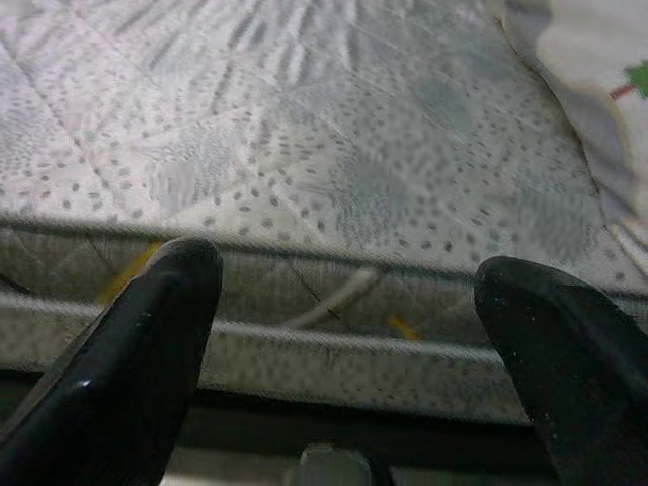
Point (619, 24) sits 345 millimeters from the camera.
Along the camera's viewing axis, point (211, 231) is 288 millimeters out.
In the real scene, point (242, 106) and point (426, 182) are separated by 191 millimeters, point to point.
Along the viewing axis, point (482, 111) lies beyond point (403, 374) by 85 millimeters.
